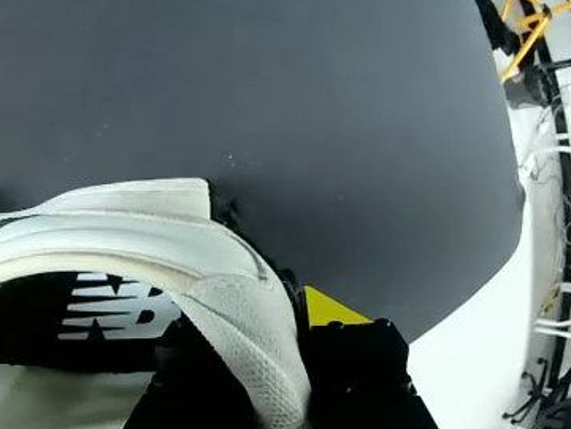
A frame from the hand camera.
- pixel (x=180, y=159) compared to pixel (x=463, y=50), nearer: pixel (x=180, y=159)
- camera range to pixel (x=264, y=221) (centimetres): 24.1
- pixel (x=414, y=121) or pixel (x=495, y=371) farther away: pixel (x=495, y=371)
